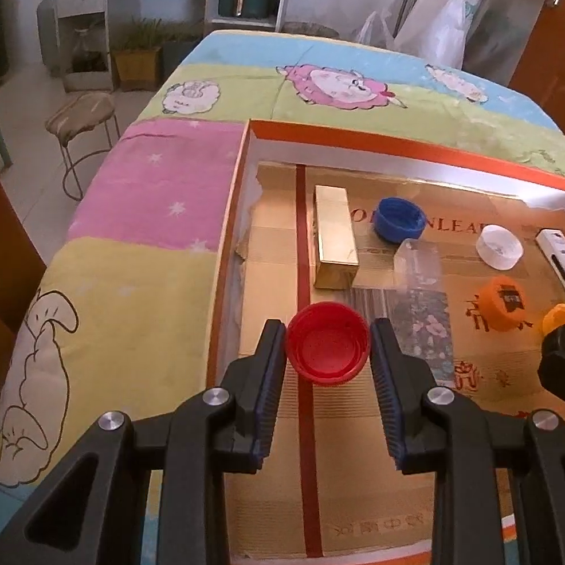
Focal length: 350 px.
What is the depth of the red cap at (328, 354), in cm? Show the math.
Actual size ≈ 3.1 cm
Edge pixels: (328, 301), (328, 386)
Size in pixels = 386 − 301 = 85 px
Depth = focal length × actual size ÷ size in pixels = 350 × 3.1 ÷ 85 = 12.8 cm
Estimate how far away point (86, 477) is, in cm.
4.9
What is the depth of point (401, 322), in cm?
15.2
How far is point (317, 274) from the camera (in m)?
0.161
